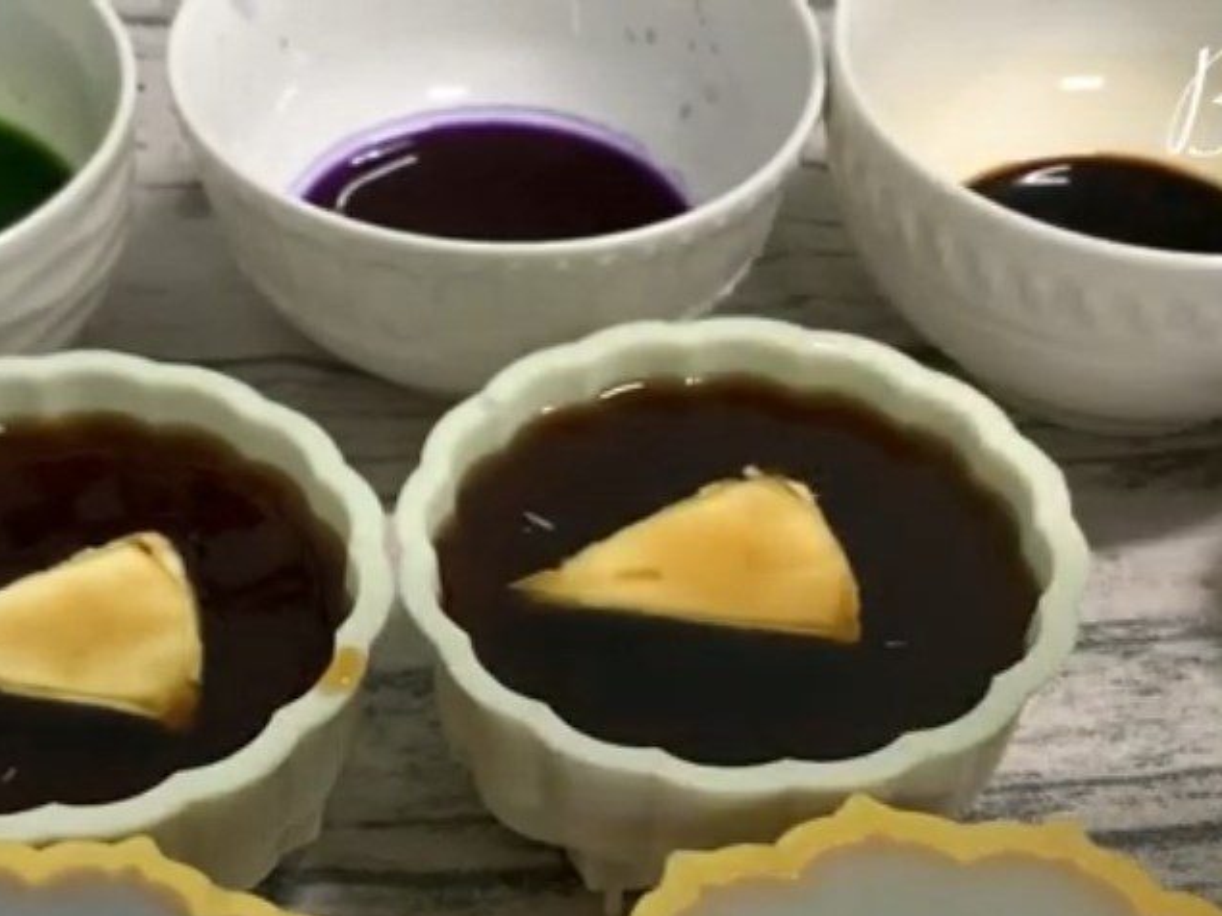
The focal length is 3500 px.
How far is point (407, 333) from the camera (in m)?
0.531
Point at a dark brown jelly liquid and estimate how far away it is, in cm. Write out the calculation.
Position in the image: (716, 670)
Edge pixels: (439, 543), (1034, 607)
Span in pixels = sqrt((1034 - 439)**2 + (607 - 543)**2) = 598 px
Real span ~ 8.4 cm
Depth = focal length * real span / span in pixels = 3500 * 8.4 / 598 = 49.2 cm
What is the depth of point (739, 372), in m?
0.517
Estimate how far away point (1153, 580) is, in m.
0.539
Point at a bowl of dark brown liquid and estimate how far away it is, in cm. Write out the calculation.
Position in the image: (732, 585)
Edge pixels: (408, 609), (1084, 562)
Span in pixels = sqrt((1084 - 408)**2 + (609 - 562)**2) = 678 px
Real span ~ 9.5 cm
Depth = focal length * real span / span in pixels = 3500 * 9.5 / 678 = 49.0 cm
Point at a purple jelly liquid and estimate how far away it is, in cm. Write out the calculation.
Position in the image: (497, 179)
Edge pixels: (308, 176), (682, 191)
Span in pixels = sqrt((682 - 308)**2 + (191 - 176)**2) = 374 px
Real span ~ 6.2 cm
Depth = focal length * real span / span in pixels = 3500 * 6.2 / 374 = 58.0 cm
